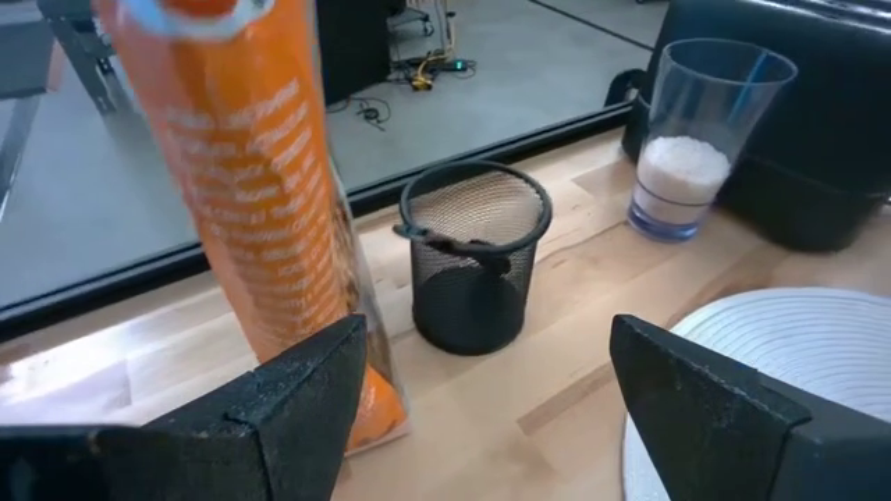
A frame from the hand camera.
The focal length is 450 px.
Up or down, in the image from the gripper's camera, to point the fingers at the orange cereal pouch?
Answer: up
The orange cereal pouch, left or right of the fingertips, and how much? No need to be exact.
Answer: 0.05 m to the left
